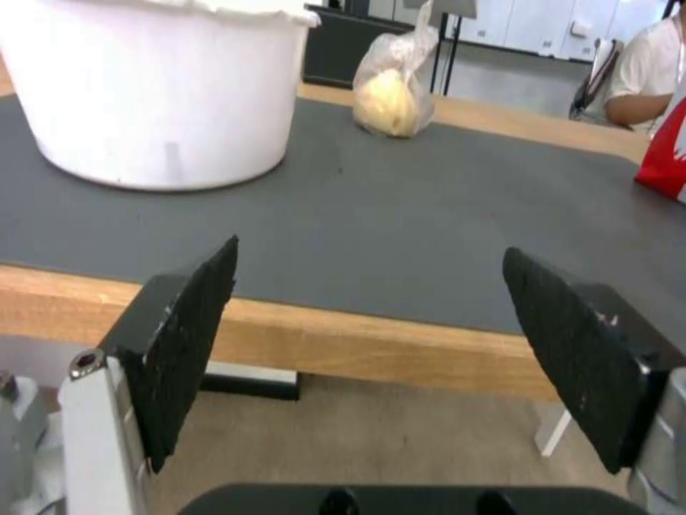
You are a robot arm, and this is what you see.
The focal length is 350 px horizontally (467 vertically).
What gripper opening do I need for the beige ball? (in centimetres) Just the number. 7.5
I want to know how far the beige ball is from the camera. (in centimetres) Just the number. 41.6
